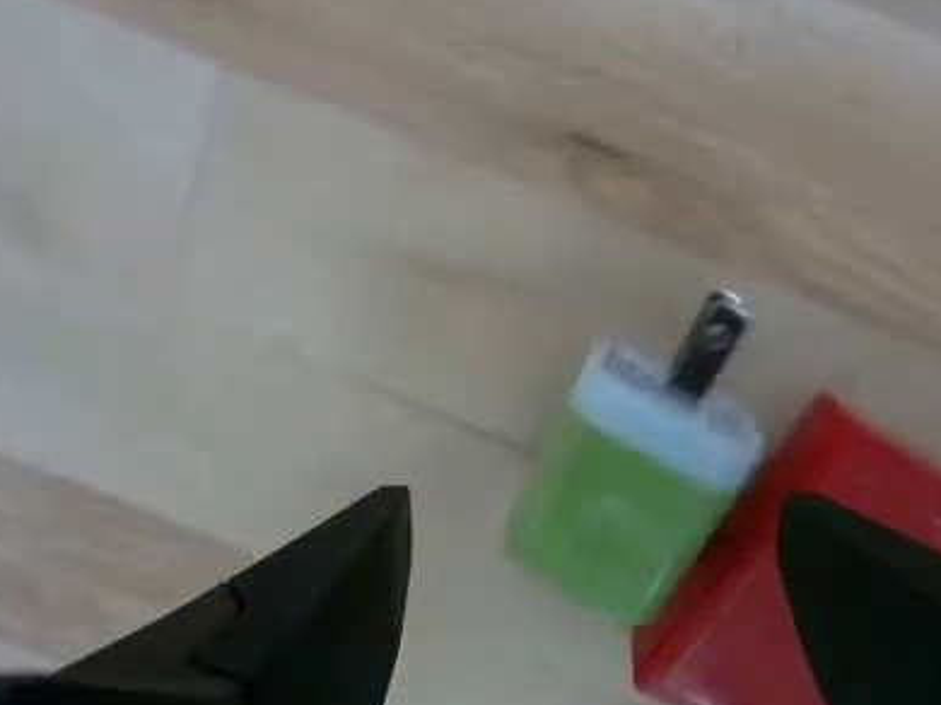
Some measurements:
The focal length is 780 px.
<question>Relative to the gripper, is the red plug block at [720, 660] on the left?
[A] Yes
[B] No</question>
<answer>B</answer>
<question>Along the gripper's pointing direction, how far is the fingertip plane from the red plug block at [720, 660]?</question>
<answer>1.2 cm</answer>
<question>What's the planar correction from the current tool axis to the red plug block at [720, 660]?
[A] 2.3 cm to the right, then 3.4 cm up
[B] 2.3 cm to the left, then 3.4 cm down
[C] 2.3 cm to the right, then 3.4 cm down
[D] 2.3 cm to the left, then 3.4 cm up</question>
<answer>C</answer>
